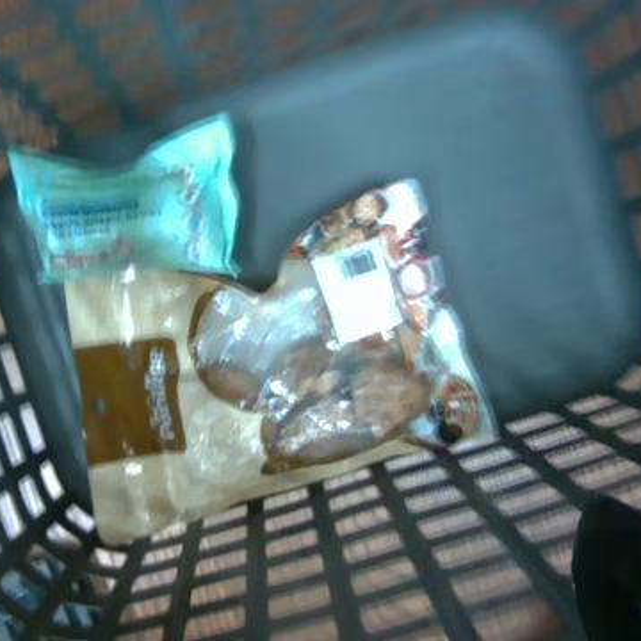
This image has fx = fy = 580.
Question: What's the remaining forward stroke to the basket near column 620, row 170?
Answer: Approximately 0.256 m.

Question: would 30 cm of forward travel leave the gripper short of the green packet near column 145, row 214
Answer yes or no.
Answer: No.

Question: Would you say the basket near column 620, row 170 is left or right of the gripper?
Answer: Right.

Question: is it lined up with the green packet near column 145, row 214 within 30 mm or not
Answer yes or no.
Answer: No.

